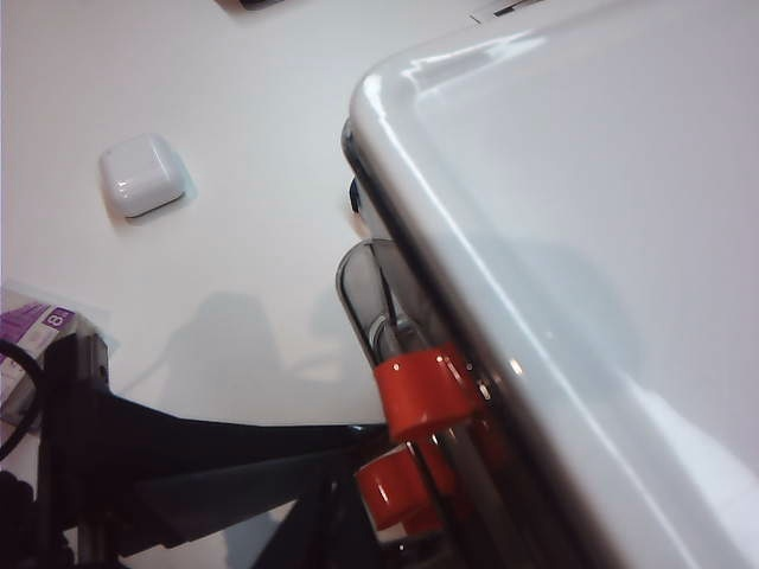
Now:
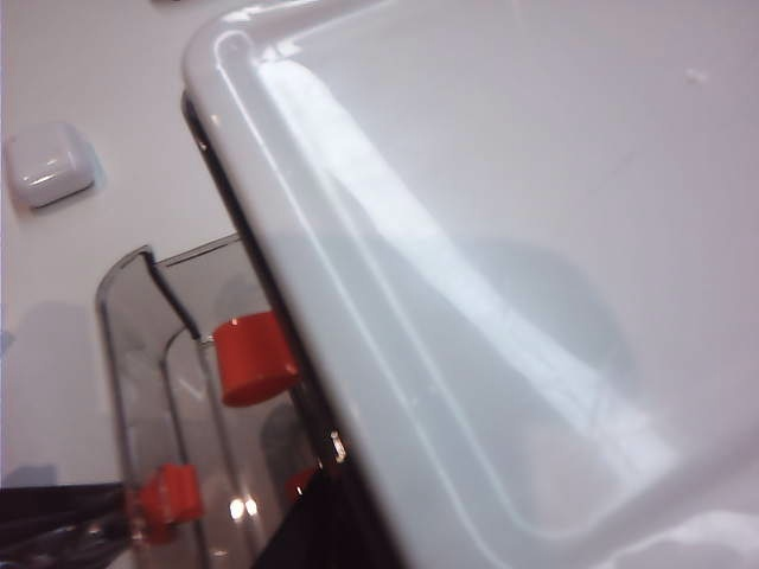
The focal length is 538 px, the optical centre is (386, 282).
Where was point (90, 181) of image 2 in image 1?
[181, 193]
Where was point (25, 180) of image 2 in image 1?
[121, 191]
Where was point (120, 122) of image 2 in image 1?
[206, 133]
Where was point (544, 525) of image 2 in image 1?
out of view
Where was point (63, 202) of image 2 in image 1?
[156, 212]
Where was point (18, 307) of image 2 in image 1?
[119, 315]
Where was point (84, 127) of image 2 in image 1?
[172, 137]
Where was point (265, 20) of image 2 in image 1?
[427, 66]
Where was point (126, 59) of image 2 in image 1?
[208, 70]
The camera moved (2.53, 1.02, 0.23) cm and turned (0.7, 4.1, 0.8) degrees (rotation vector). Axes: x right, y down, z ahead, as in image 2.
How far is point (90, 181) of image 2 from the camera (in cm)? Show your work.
Same point in image 1: (181, 193)
Lens distortion: small
Without the rotation = (181, 193) rotated by (-0.7, -4.1, -0.8) degrees = (135, 200)
Parallax in x = 135 - 90 = 45 px
Pixels from centre = 135 - 386 = -251 px
Depth = (focal length * move right - pixels from centre * move ahead) / parallax = (538 * 2.53 - (-251) * 0.23) / 45 = (1361.14 - (-57.73)) / 45 = 1418.87 / 45 = 31.5 cm
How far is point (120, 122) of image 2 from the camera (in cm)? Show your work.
Same point in image 1: (206, 133)
Lens distortion: small
Without the rotation = (206, 133) rotated by (-0.7, -4.1, -0.8) degrees = (161, 139)
Parallax in x = 161 - 120 = 41 px
Pixels from centre = 161 - 386 = -225 px
Depth = (focal length * move right - pixels from centre * move ahead) / parallax = (538 * 2.53 - (-225) * 0.23) / 41 = (1361.14 - (-51.75)) / 41 = 1412.89 / 41 = 34.5 cm
